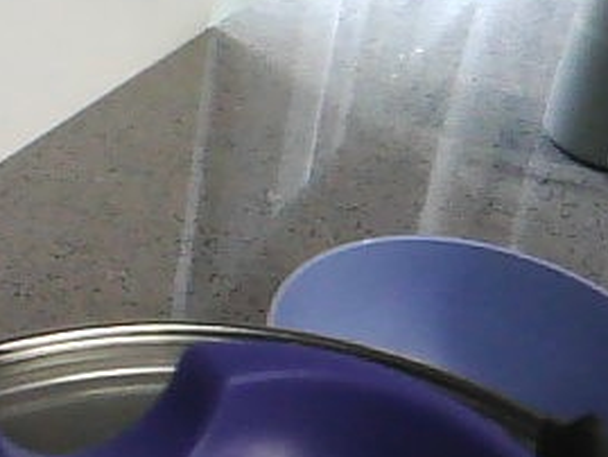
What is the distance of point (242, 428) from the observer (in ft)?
0.323

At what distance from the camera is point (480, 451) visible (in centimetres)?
9.8

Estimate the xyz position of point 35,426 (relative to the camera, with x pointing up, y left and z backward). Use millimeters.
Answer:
(-36, 49, -202)

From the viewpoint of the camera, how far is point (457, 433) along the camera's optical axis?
9.9cm

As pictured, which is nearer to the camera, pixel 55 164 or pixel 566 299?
pixel 566 299

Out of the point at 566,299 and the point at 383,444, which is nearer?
the point at 383,444

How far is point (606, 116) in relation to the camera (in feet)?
2.091

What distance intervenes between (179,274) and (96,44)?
6.40 inches

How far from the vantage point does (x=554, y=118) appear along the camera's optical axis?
0.674 metres

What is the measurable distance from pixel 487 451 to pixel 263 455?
19 mm

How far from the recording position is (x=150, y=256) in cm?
50.4

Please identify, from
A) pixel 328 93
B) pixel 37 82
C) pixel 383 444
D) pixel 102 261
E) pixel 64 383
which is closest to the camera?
pixel 383 444

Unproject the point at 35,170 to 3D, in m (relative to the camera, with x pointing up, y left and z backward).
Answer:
(0.028, 0.133, -0.546)

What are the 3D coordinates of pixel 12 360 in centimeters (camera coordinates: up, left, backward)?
(-2.4, 5.4, -20.7)

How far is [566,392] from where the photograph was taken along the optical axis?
0.434 metres

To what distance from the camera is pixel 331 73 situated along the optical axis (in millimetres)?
712

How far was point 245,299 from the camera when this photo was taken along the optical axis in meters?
0.491

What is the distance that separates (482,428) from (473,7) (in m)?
0.792

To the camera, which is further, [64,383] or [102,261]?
[102,261]

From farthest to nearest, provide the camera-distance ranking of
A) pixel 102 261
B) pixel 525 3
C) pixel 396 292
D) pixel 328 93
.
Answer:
pixel 525 3
pixel 328 93
pixel 102 261
pixel 396 292

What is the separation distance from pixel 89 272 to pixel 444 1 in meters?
0.473

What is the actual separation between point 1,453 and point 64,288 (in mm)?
391

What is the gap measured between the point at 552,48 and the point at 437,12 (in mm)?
91
